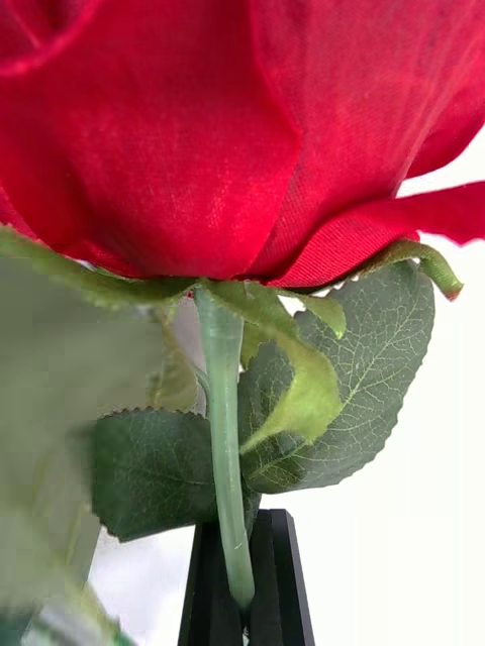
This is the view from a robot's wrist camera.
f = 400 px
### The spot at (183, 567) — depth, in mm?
around 192 millimeters

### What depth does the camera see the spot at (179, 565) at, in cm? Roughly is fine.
around 19 centimeters

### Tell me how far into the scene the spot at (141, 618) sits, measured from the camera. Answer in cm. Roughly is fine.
around 20 centimeters

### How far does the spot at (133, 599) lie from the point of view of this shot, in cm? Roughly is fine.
around 20 centimeters

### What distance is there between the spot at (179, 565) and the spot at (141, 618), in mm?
around 43 millimeters

